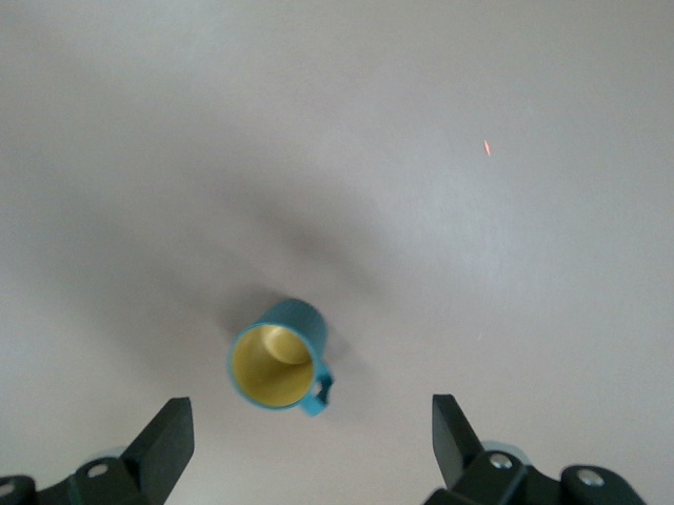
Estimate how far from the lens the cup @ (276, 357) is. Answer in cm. 44.4
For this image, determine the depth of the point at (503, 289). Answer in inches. 16.4
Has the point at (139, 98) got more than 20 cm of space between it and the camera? yes
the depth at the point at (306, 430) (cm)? 46.1
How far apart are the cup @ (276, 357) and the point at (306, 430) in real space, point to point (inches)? 3.8
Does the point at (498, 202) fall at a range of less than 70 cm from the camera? yes
